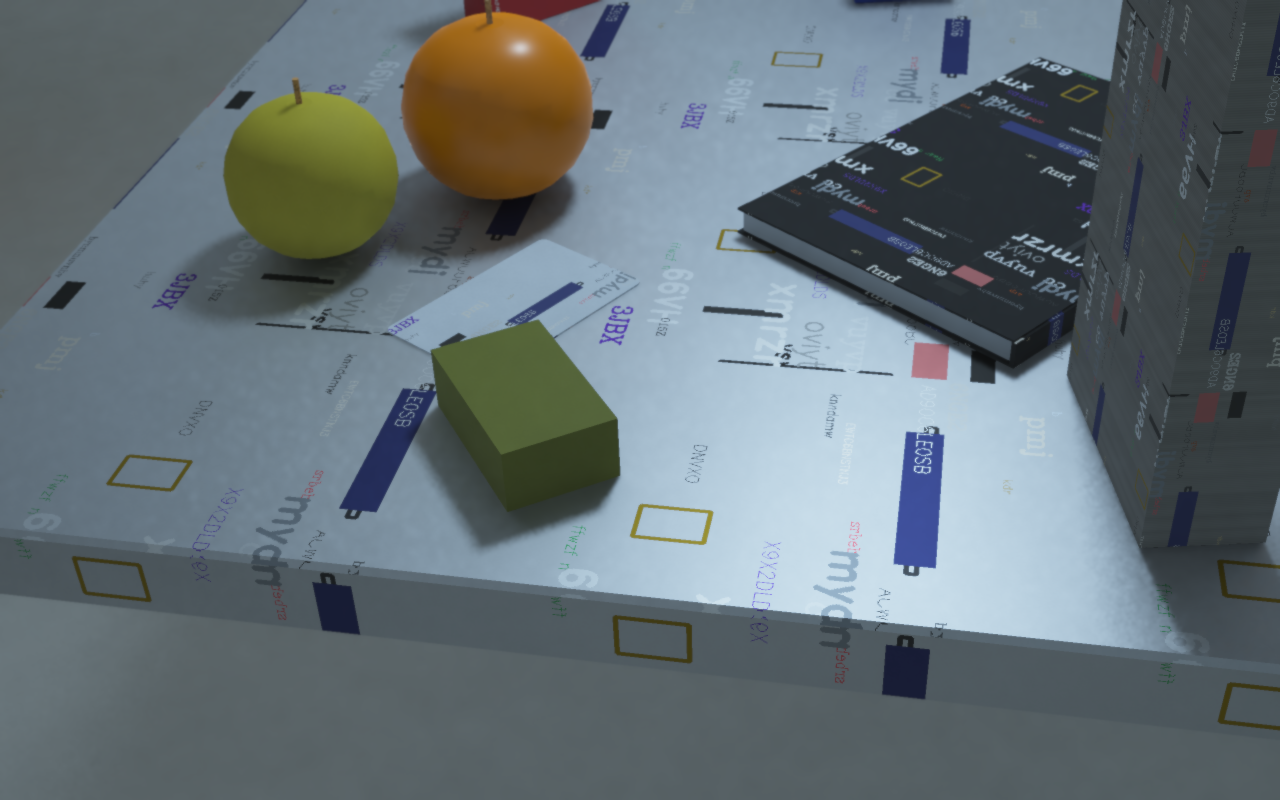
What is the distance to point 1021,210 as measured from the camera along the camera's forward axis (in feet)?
2.08

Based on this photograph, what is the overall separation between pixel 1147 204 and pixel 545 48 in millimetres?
270

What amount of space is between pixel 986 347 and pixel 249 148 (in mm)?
286

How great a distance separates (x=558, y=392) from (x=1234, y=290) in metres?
0.21

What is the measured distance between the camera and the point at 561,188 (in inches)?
27.00

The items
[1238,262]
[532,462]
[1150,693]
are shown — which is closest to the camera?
[1238,262]

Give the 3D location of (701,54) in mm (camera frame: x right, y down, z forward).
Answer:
(31, -172, 794)

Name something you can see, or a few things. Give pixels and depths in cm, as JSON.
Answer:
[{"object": "block", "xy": [526, 414], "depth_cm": 51.4}, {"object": "book", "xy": [960, 211], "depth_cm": 63.4}]

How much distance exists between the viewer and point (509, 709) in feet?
4.72

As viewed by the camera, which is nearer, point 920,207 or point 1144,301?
point 1144,301

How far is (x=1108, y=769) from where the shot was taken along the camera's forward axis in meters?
1.36

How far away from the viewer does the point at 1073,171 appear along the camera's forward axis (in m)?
0.66

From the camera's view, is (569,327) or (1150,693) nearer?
(1150,693)

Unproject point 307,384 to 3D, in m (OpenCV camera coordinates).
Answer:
(-0.119, -0.006, 0.573)

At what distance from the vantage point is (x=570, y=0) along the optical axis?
84.1 centimetres

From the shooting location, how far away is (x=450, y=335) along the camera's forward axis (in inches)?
23.40

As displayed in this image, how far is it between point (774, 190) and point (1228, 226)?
0.26 m

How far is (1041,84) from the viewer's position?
0.73 metres
